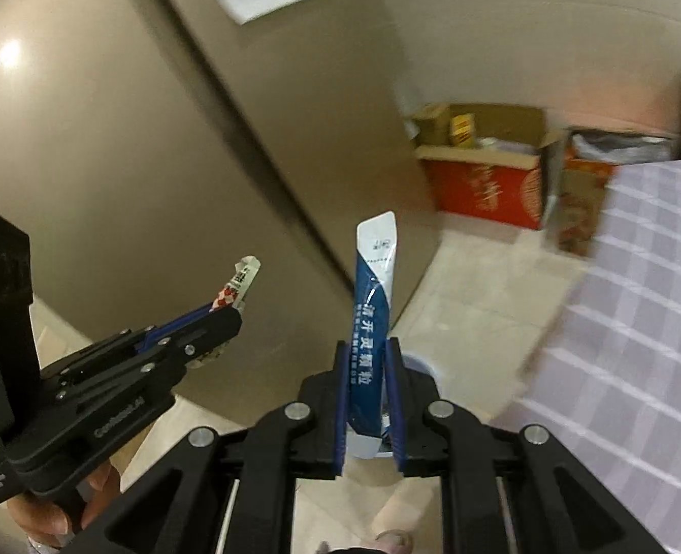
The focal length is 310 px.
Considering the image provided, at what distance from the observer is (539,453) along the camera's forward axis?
0.178 ft

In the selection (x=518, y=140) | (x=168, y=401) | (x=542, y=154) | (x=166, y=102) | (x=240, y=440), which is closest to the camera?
(x=240, y=440)

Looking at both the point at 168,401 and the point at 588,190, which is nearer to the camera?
the point at 168,401

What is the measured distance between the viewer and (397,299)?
996 millimetres

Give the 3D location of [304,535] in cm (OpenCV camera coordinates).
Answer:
(-12.6, 77.2, 69.5)

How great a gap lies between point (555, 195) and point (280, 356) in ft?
3.895

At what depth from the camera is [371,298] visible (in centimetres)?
12.6

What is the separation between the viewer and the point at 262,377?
68.5 centimetres

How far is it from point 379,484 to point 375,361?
2.699ft

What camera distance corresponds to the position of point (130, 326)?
0.433 meters

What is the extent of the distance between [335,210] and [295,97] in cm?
27.1

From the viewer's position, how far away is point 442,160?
1.029 metres

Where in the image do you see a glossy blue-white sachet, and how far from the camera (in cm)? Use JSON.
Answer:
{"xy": [374, 297], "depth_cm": 12.6}

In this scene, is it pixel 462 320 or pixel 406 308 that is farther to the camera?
pixel 406 308

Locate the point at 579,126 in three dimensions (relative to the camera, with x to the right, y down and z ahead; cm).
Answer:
(80.1, -51.2, 73.4)

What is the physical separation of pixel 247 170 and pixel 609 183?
0.907 metres

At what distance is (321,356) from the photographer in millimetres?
809

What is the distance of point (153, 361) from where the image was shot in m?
0.109
